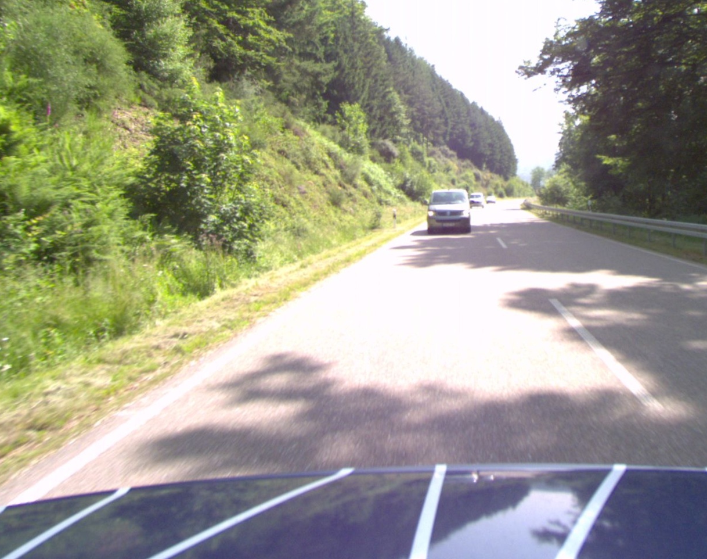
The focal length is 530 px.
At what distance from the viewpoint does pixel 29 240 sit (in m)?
8.05

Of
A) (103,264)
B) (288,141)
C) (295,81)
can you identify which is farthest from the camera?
(295,81)

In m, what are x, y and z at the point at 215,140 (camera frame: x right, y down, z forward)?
(-2.76, -2.94, 11.35)

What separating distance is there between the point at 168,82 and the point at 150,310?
17107 mm

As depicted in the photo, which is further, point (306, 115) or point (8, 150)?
point (306, 115)

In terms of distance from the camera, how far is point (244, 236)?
12810 mm

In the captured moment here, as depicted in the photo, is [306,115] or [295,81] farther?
[306,115]

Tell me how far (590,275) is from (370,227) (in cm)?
2003

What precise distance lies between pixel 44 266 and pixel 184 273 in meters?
2.65

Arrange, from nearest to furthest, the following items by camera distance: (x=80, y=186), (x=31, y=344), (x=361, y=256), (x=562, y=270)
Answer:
(x=31, y=344) → (x=80, y=186) → (x=562, y=270) → (x=361, y=256)

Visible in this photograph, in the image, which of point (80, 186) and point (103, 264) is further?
point (80, 186)

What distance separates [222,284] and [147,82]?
45.0 ft

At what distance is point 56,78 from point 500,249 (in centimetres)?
1213

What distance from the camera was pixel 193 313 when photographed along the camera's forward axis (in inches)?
364

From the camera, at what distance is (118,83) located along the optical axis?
16697 millimetres

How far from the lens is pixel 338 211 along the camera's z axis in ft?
91.9

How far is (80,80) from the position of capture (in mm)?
12753

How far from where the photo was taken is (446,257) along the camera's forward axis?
47.4 ft

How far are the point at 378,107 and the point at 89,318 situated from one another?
6085 centimetres

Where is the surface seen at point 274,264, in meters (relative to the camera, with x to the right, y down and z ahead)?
(-1.84, -0.46, 13.98)

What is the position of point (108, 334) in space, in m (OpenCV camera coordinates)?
(-3.17, 0.66, 7.99)

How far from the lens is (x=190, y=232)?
11728mm

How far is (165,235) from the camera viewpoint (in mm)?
10686
